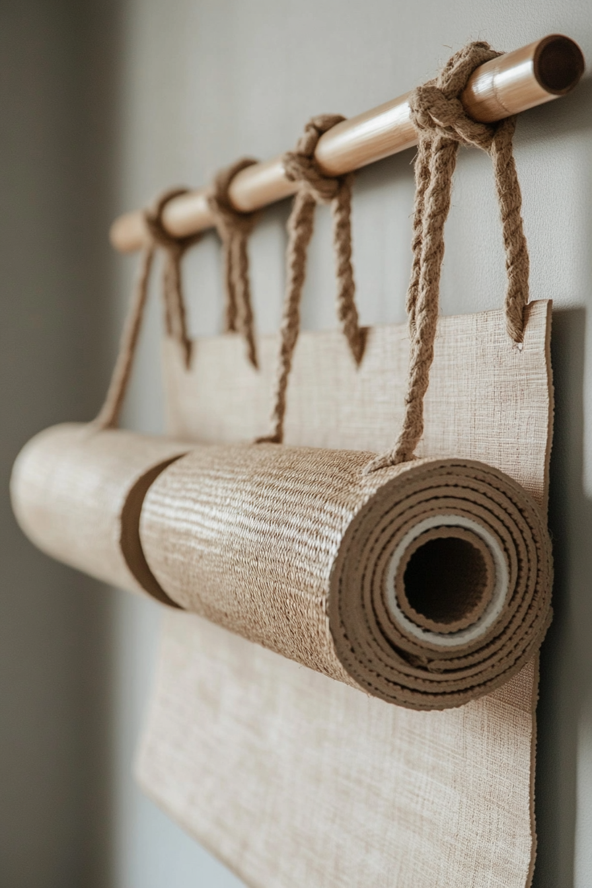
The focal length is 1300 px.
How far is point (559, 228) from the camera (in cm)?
74.5
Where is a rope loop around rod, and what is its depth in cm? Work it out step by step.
Location: (432, 216)
Edges: (407, 461), (478, 41)
Size in pixels = sqrt((478 - 407)**2 + (461 - 41)**2) = 426 px
Physical size ~ 24.2 cm
Depth = focal length * physical size / size in pixels = 1300 * 24.2 / 426 = 73.8 cm
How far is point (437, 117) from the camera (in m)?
0.727
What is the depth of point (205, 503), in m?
0.817
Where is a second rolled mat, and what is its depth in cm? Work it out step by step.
Location: (359, 565)
Edges: (143, 511), (548, 611)
Size in pixels = sqrt((548 - 143)**2 + (611 - 511)**2) = 417 px
Physical size ~ 22.8 cm
Depth = focal length * physical size / size in pixels = 1300 * 22.8 / 417 = 71.1 cm
